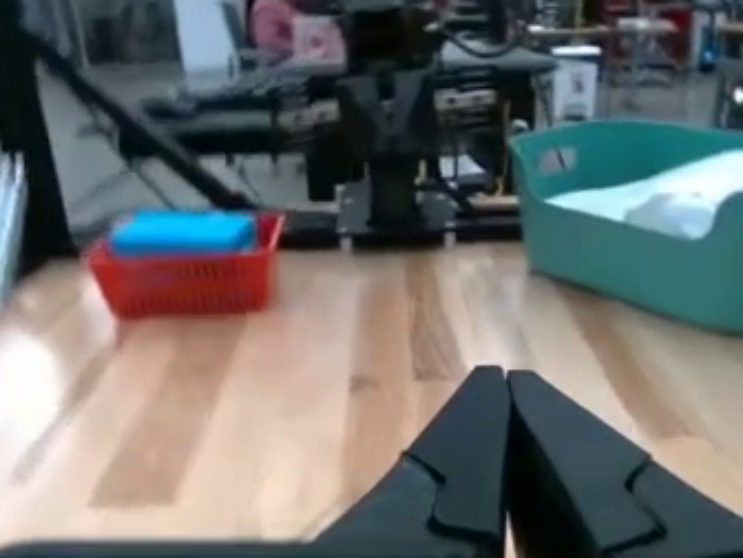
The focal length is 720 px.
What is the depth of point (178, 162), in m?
0.718
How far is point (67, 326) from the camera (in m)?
0.586
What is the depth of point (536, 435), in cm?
8.2
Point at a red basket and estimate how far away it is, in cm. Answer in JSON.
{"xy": [180, 284], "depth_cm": 58.9}
